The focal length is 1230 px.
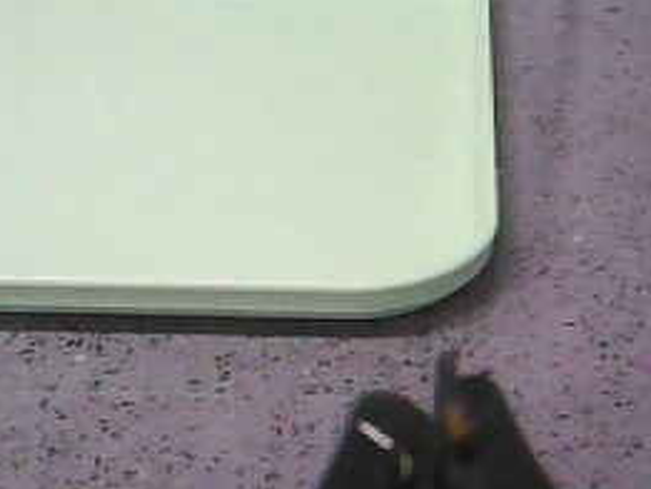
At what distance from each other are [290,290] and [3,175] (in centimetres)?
11.8

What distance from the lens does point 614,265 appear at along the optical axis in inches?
12.04

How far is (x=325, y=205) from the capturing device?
1.097 feet

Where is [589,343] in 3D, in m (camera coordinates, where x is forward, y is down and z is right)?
(0.278, 0.022, 0.060)

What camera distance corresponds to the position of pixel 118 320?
0.966 ft

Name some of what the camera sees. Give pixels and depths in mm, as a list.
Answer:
- light-green tray (43, 111): 394 mm

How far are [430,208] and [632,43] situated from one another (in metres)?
0.148

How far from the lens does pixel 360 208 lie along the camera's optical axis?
1.090ft

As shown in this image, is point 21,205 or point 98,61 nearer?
point 21,205

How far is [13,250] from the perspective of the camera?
0.321 metres

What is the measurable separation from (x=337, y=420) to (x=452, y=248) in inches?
2.72

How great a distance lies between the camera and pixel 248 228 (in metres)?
0.325

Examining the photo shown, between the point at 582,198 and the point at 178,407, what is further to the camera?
the point at 582,198

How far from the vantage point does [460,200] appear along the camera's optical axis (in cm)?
33.3

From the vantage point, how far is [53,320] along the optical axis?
0.295 meters

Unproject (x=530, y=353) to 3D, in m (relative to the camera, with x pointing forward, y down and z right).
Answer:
(0.276, 0.024, 0.046)

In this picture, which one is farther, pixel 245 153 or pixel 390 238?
pixel 245 153

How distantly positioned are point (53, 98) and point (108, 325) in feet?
0.436
